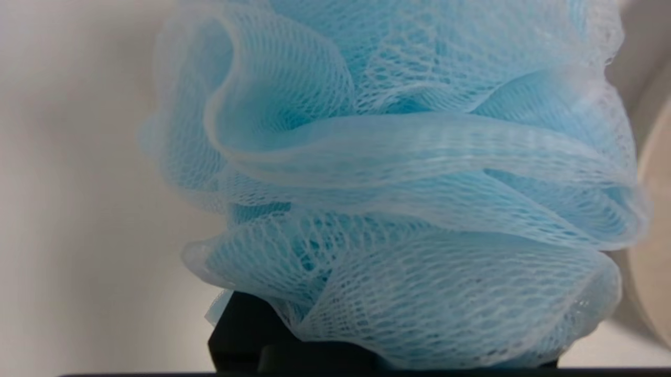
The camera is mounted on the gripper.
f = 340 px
Query: How much more depth does the spot at pixel (117,274) have than the spot at pixel (57,55) in centimeters? Digits only.
Result: 3
Query: what depth is the spot at pixel (35,308) at
Give it in centimeters. Digits only.
Result: 23
Query: Tell me the distance from the camera to the spot at pixel (650,181). Give it in centimeters. Digits only.
Result: 16
Query: Which of the spot at pixel (50,350) and the spot at pixel (624,43) is the camera farther from?
Result: spot at pixel (50,350)
Query: What's the straight distance from the spot at pixel (117,274) over to the spot at pixel (35,308) in centimeters? Digits only.
Result: 7
